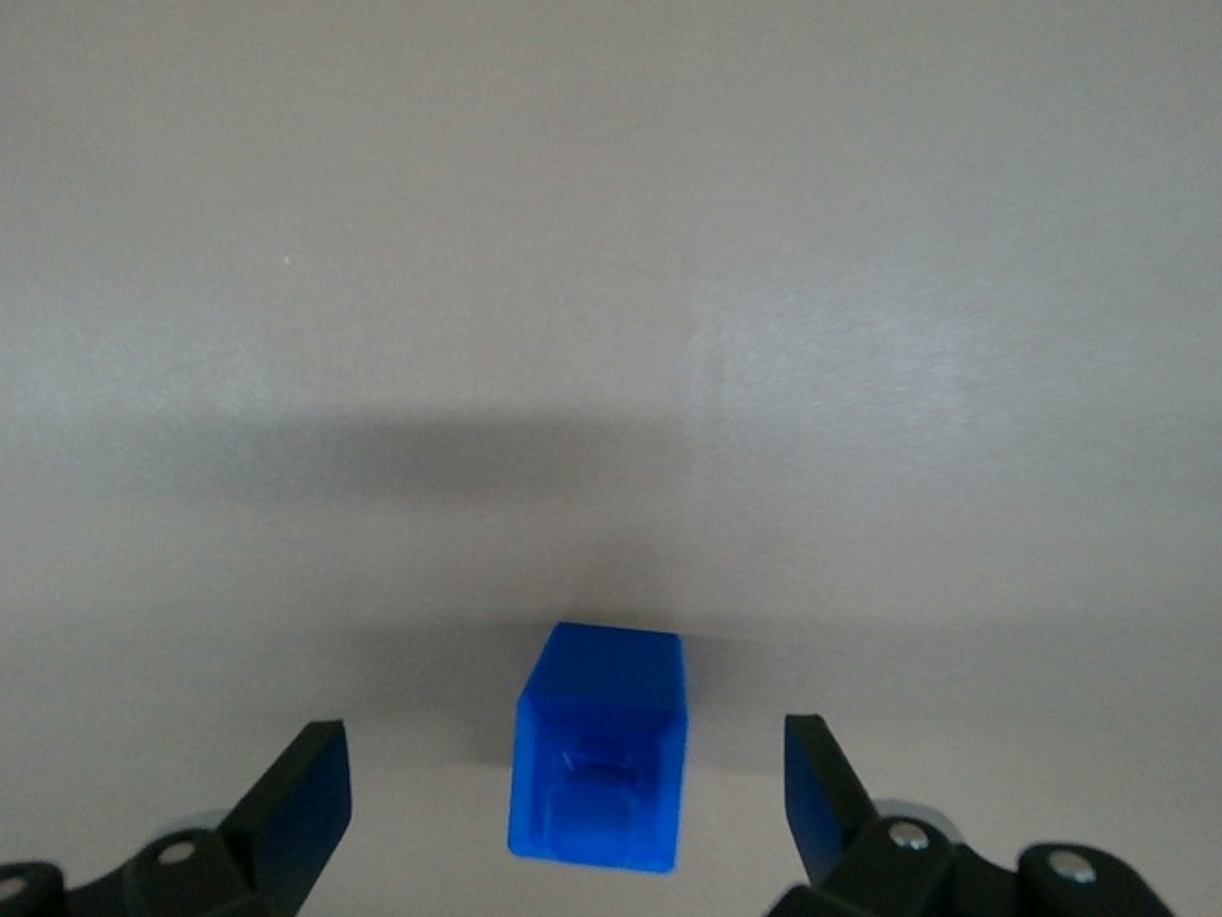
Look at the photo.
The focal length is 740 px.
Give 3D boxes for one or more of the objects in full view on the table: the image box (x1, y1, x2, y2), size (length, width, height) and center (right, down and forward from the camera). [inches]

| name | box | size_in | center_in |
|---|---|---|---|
| blue plastic box | [508, 623, 687, 873] | [1.8, 1.7, 2.9] | [0.0, 3.3, 9.0] |

